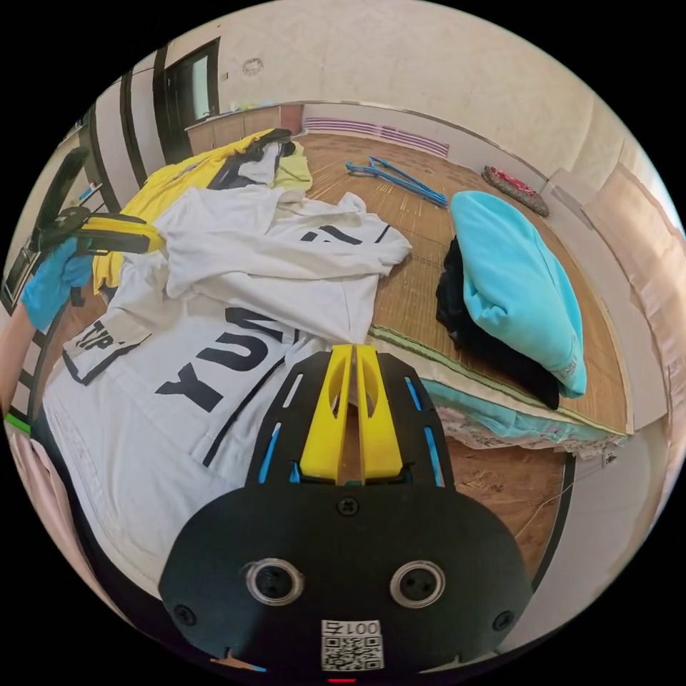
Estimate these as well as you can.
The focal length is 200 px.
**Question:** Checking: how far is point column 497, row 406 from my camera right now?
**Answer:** Around 0.220 m.

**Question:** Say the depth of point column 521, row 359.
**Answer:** Around 0.195 m.

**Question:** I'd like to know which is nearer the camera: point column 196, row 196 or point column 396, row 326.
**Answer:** Point column 396, row 326.

